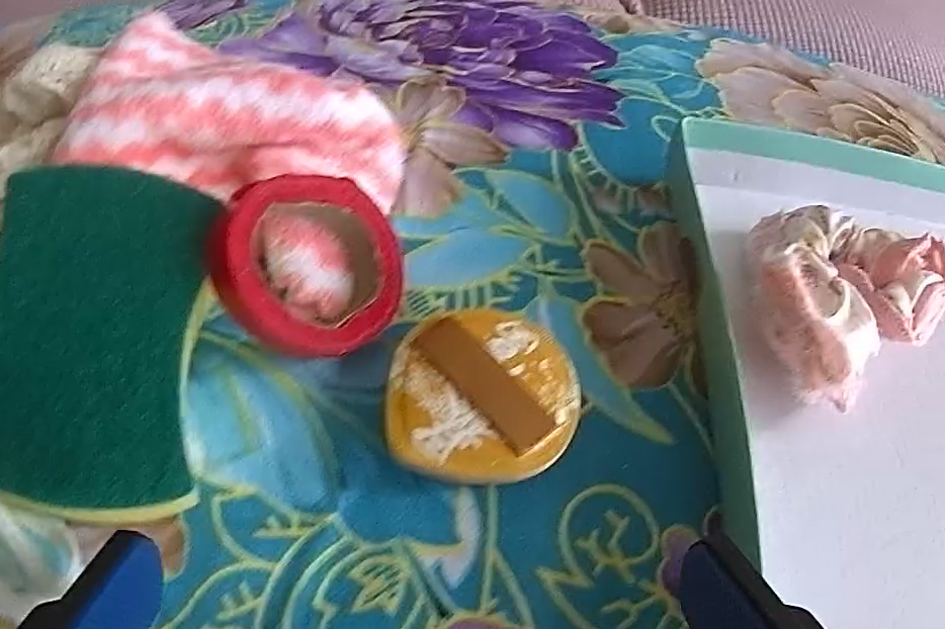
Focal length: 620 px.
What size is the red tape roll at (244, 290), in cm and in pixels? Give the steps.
True size ≈ 5.0 cm
Edge pixels: (305, 176), (305, 356)
Size in the image = 356 − 176 = 180 px
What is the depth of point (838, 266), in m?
0.166
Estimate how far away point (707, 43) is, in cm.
28.7
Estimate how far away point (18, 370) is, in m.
0.132
